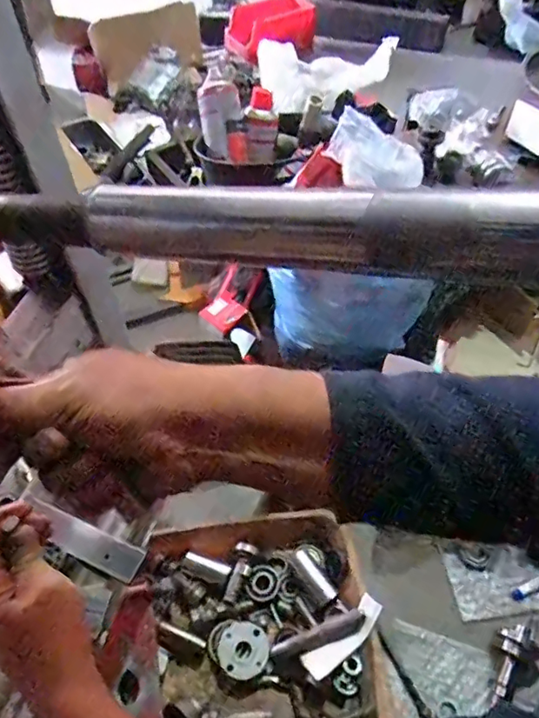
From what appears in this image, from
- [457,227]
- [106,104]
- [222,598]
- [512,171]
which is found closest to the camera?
[457,227]

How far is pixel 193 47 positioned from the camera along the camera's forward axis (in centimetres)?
161.6

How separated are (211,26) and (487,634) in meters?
1.710

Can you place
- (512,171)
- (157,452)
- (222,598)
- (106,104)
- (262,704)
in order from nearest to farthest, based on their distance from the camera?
(157,452) < (262,704) < (222,598) < (512,171) < (106,104)

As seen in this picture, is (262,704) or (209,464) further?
(262,704)

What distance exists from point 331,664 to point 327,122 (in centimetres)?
78.8

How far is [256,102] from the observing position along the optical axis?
91.7 cm

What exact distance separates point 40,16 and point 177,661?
5.896ft

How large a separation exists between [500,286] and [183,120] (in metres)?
1.255

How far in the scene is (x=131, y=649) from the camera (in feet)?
1.908

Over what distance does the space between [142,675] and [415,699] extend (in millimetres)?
287

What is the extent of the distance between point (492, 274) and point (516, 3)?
5.555 feet

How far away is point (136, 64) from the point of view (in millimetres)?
1506

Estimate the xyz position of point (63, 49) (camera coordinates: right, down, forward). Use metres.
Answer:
(-0.612, -0.918, 1.648)

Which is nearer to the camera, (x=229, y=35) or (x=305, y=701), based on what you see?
(x=305, y=701)

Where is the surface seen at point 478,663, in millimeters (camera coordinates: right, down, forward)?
(230, 335, 612)

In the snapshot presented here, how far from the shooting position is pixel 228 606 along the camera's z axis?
0.636m

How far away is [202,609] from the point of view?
634mm

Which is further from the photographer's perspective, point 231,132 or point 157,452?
point 231,132

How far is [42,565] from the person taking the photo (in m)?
0.415

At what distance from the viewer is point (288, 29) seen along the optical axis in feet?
5.331

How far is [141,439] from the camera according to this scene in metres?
0.282

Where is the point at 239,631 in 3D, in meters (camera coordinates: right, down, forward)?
(-0.033, 0.298, 0.608)
